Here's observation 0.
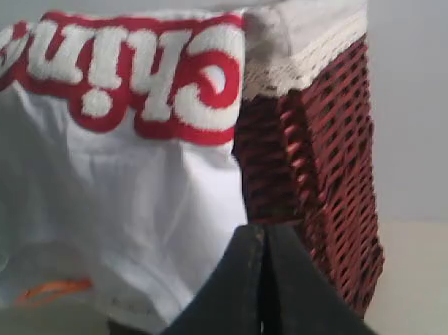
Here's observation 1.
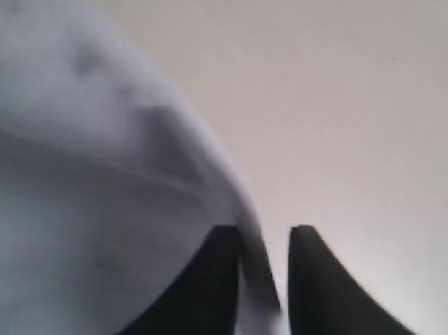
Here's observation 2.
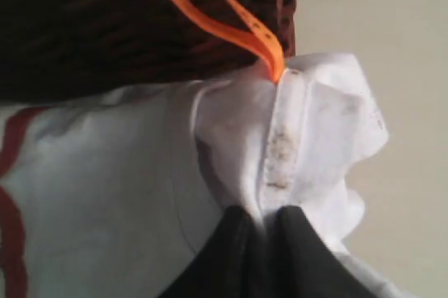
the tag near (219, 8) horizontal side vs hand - left
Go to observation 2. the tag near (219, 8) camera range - 7.0 inches
